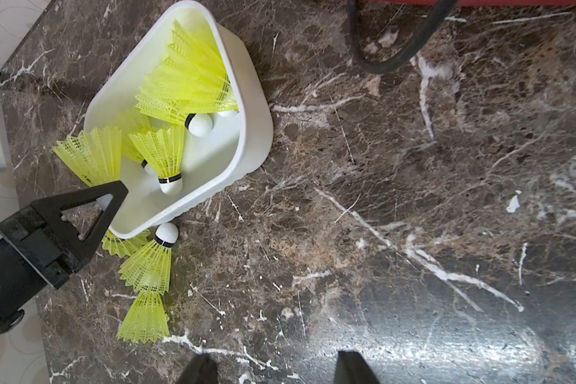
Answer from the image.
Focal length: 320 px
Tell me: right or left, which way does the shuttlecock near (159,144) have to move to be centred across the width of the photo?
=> right
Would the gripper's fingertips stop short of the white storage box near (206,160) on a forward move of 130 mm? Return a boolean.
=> true
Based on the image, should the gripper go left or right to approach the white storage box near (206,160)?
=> left
